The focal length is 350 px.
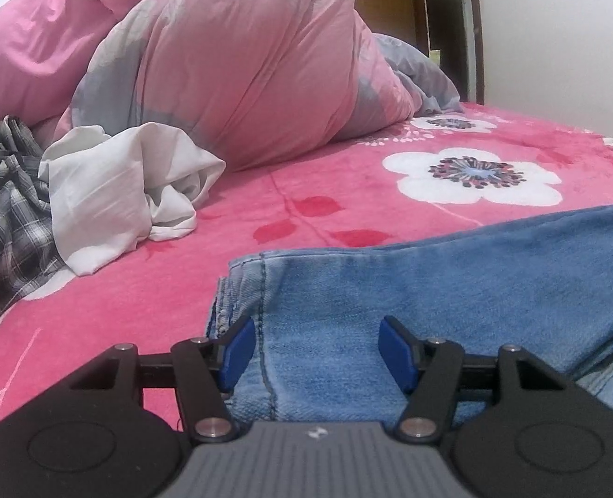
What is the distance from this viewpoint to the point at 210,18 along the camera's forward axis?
1.095ft

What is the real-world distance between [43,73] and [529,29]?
2.051 metres

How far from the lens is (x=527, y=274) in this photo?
0.574 feet

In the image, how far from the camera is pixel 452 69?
8.428 feet

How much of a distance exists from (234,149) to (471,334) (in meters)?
0.417

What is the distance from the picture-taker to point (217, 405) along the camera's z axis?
68 millimetres

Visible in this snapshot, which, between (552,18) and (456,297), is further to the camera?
(552,18)

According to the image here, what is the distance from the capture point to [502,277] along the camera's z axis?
17.9cm

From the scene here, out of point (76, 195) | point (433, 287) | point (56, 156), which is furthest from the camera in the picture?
point (56, 156)

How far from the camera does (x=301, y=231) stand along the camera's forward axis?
0.322 meters

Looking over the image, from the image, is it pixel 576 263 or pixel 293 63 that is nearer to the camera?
pixel 576 263

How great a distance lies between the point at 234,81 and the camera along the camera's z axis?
40.0 centimetres

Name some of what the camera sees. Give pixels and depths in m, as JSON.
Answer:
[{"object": "pink flowered bedspread", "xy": [313, 197], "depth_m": 0.388}, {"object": "white garment", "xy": [127, 192], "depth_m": 0.312}]

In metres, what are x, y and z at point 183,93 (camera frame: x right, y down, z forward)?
(-0.155, -0.194, 0.384)

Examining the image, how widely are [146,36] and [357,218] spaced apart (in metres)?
0.333

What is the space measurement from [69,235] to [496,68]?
7.250ft

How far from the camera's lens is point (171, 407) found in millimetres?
151

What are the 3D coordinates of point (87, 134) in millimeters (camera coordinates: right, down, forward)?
(-266, -137, 342)
